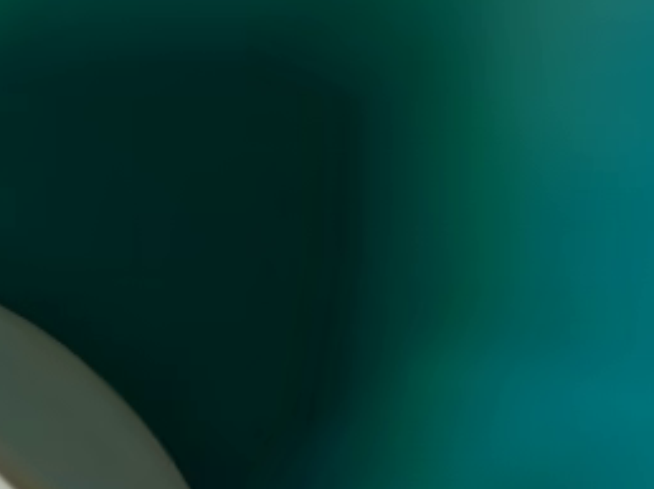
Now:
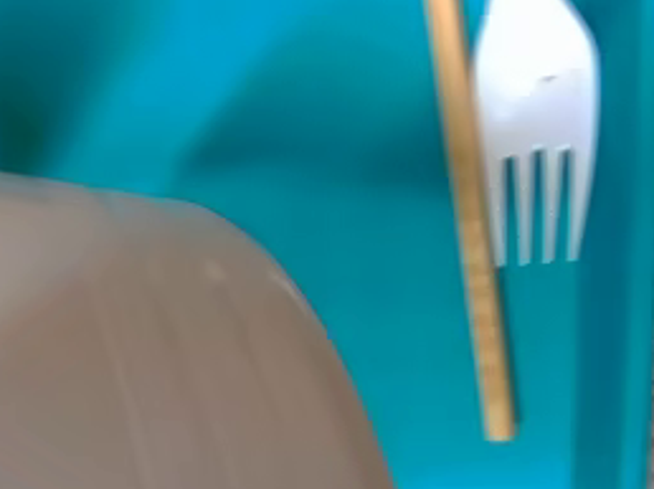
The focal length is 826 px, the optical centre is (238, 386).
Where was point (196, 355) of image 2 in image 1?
moved
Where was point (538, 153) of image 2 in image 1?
out of view
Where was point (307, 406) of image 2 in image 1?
moved
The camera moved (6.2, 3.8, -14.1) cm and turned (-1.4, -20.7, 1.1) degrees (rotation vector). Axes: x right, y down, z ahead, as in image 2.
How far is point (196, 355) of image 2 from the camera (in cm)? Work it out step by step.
In image 1: it moved, so can't triangulate
Depth ≈ 8.0 cm
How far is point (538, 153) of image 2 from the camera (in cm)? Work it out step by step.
In image 1: out of view, so can't triangulate
Depth ≈ 17.8 cm
